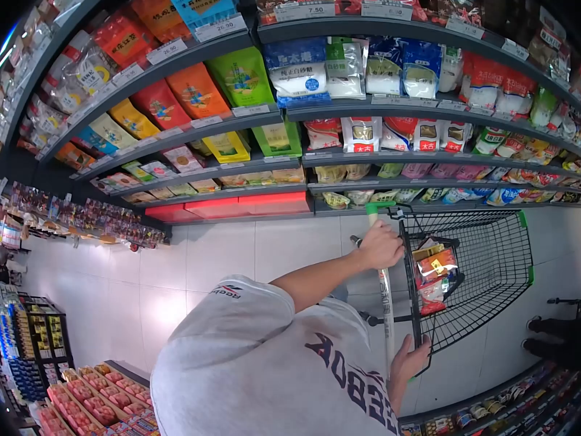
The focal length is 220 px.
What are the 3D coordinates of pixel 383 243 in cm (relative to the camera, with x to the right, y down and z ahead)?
(22.1, 6.0, 49.6)

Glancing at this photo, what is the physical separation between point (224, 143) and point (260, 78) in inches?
13.73

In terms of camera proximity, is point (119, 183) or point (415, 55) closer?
point (415, 55)

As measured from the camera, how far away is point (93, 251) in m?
1.868

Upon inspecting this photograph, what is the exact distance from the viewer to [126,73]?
0.341 meters

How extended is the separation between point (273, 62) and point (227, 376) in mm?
623

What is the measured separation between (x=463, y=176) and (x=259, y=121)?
107.2cm

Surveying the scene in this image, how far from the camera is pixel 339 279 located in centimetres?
44.2

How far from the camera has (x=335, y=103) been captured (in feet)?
1.813

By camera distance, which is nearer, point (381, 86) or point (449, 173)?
point (381, 86)

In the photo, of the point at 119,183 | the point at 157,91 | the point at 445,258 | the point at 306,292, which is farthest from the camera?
the point at 119,183

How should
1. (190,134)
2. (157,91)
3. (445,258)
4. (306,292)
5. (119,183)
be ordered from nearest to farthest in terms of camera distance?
(306,292) < (157,91) < (190,134) < (445,258) < (119,183)

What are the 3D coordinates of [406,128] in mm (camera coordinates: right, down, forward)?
(441, -345, 723)

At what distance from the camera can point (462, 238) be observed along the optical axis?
2.943 feet

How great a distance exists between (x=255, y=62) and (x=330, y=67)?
19.9cm

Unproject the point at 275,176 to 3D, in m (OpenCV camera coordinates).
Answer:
(-0.074, -0.200, 1.067)

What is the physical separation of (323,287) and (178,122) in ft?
2.047

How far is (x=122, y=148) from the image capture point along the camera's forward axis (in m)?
0.640

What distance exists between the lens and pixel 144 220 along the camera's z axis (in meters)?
1.370

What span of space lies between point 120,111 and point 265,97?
1.538 ft

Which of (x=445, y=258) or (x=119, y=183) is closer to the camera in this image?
(x=445, y=258)

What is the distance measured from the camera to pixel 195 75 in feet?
1.474

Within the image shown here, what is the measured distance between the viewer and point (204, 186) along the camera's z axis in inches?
44.01
